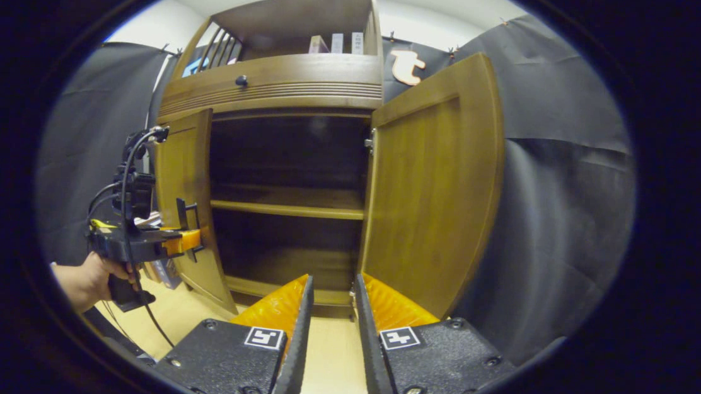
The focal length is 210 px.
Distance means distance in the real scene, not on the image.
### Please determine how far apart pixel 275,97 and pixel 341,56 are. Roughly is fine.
17 centimetres

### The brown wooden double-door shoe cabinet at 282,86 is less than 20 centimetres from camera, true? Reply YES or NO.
NO

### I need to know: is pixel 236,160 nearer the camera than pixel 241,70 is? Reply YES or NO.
NO

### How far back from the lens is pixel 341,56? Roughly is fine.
33 centimetres

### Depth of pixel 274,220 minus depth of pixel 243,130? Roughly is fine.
15 centimetres

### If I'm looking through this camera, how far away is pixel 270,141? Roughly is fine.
64 centimetres

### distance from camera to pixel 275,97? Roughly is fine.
33 centimetres

